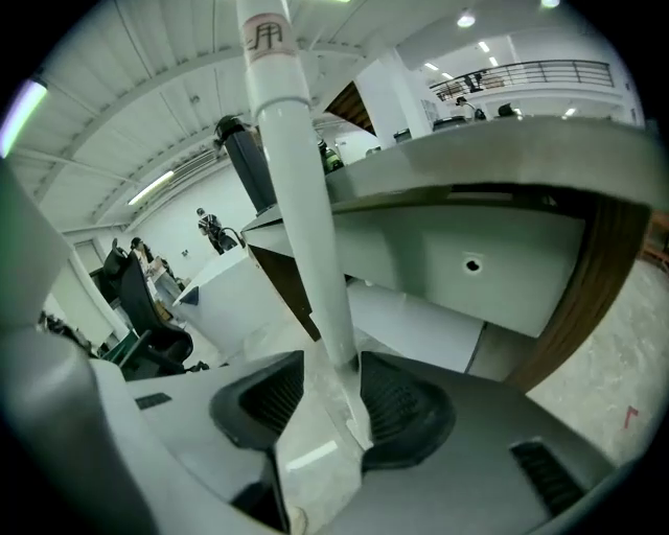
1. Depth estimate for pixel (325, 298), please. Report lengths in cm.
7.4
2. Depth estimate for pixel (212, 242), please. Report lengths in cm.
275.7
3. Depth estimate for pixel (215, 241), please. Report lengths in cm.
277.1
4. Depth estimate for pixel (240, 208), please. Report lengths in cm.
335.6
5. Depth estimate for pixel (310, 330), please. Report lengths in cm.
90.5
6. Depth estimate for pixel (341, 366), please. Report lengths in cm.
9.1
